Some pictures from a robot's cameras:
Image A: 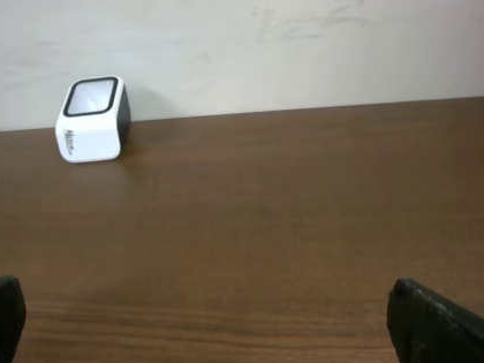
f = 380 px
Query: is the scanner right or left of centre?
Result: left
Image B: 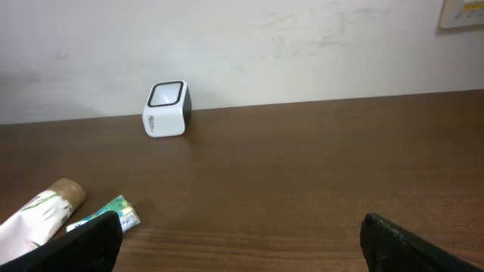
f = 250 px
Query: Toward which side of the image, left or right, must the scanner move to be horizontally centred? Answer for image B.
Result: right
